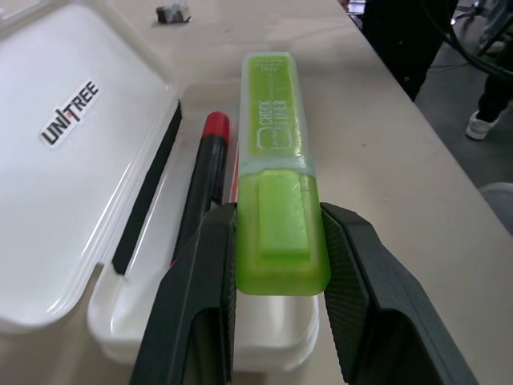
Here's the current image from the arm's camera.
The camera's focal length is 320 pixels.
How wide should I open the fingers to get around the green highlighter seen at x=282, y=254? Best guess: 2.4 cm.
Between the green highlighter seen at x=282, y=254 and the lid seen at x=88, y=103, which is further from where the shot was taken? Looks like the lid.
